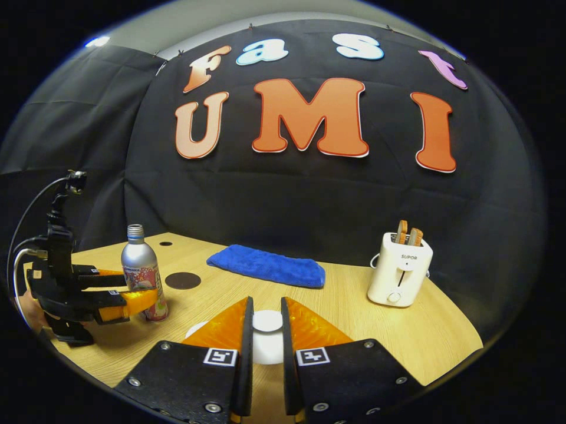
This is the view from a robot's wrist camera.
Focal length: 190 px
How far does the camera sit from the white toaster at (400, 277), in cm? ~30.9 cm
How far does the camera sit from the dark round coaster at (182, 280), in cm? ~39.7 cm
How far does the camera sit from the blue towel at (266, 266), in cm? ~52.0 cm
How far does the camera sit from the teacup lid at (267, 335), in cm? ~9.4 cm
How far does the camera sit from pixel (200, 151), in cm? ~65.6 cm
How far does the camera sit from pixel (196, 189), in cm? ~69.1 cm
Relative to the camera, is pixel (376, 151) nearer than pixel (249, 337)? no
